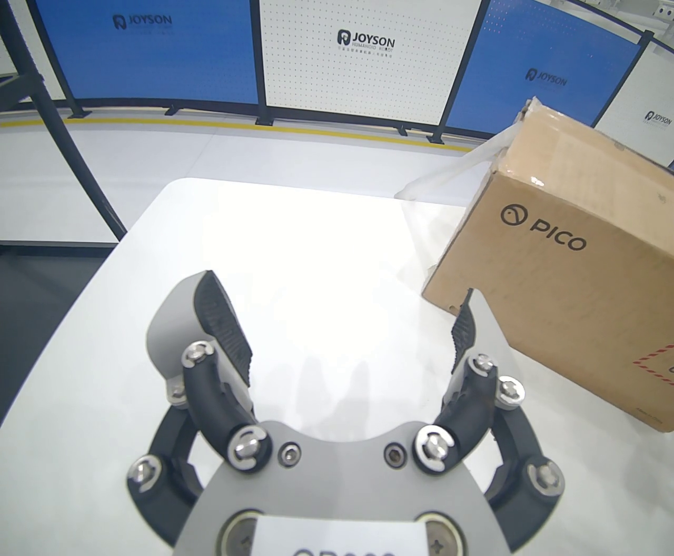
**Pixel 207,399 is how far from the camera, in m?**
0.066 metres

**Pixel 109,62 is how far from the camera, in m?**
1.586 metres

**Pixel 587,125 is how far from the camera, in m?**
2.185 metres

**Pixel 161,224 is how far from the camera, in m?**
0.333 metres

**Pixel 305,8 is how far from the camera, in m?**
1.514 metres

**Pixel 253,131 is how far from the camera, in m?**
1.905 metres

